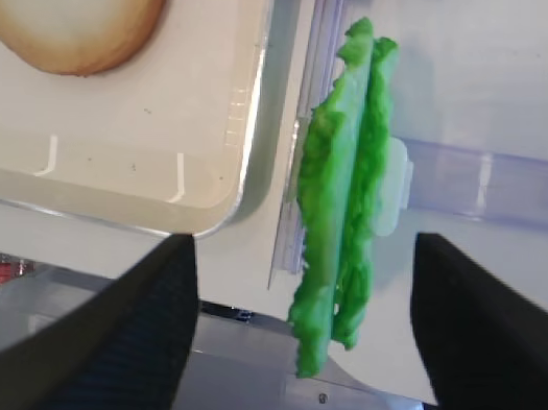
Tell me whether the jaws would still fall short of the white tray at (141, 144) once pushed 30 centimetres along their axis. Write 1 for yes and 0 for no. 0
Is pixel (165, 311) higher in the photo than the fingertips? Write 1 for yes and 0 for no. 0
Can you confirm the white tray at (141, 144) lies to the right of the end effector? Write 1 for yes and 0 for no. 0
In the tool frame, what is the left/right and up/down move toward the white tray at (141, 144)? 8.6 centimetres to the left and 2.3 centimetres down
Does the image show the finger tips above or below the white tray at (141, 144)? below
